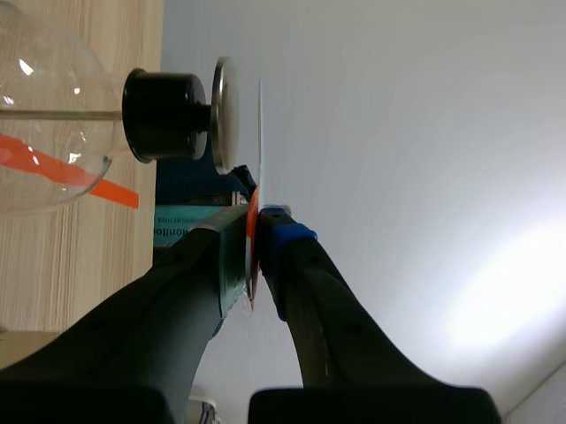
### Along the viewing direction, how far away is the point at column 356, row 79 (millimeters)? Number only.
947

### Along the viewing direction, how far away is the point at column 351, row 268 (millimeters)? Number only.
1358

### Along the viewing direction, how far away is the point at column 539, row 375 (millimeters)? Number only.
1892

